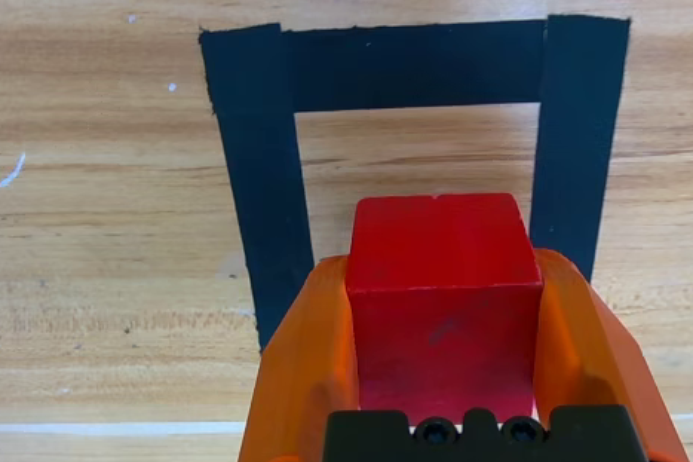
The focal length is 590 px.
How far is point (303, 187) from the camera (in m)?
0.159
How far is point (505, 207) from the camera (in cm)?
13.7
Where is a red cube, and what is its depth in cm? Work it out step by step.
Location: (442, 274)
Opposite edges: (353, 312), (538, 306)
Span in pixels = √((538 − 353)² + (312 − 306)²) = 185 px
Actual span ≈ 3.7 cm
Distance = focal length × actual span / span in pixels = 590 × 3.7 / 185 = 11.8 cm
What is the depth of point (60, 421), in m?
0.205
